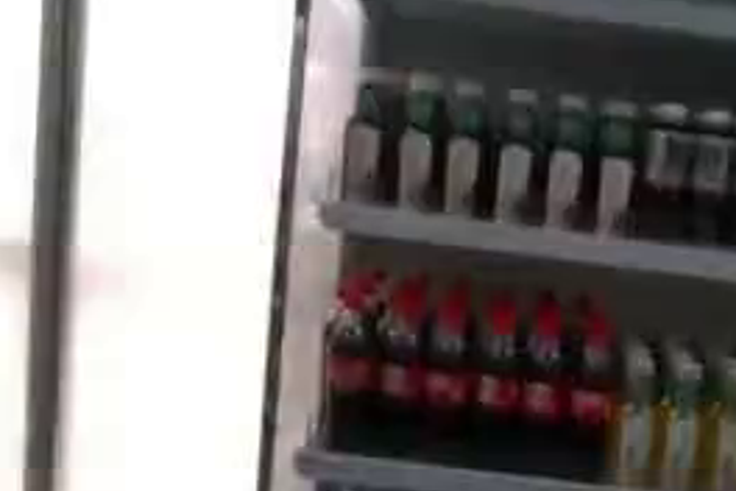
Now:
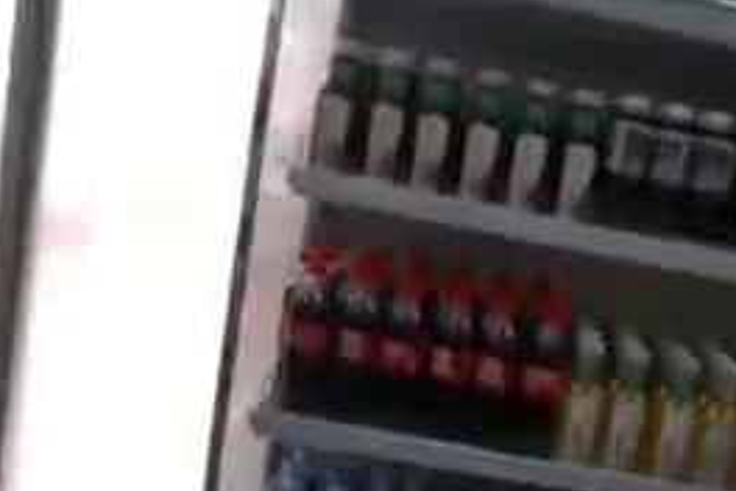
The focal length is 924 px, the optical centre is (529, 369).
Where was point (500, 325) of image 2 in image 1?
[545, 348]
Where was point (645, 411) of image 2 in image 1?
[700, 428]
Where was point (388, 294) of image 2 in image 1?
[429, 324]
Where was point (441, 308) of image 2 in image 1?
[483, 335]
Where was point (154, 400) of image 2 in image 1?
[199, 443]
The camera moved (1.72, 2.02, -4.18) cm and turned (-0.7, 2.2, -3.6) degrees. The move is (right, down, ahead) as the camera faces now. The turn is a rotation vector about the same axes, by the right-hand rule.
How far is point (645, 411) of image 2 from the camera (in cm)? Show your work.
In image 1: (700, 428)
Lens distortion: small
Corrected for the turn = (700, 428) rotated by (0.7, -2.2, 3.6) degrees = (660, 426)
Shift in x = 660 - 645 = 15 px
Pixels from centre = 660 - 529 = 131 px
Depth = (focal length × move right - pixels from centre × move ahead) / shift = (924 × 1.72 - 131 × (-4.18)) / 15 = (1589.28 - (-547.58)) / 15 = 2136.86 / 15 = 142.5 cm
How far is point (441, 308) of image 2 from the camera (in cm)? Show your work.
In image 1: (483, 335)
Lens distortion: small
Corrected for the turn = (483, 335) rotated by (0.7, -2.2, 3.6) degrees = (450, 320)
Shift in y = 320 - 308 = 12 px
Pixels from centre = 320 - 369 = -49 px
Depth = (focal length × move down - pixels from centre × move ahead) / shift = (924 × 2.02 - (-49) × (-4.18)) / 12 = (1866.48 - 204.82) / 12 = 1661.66 / 12 = 138.5 cm
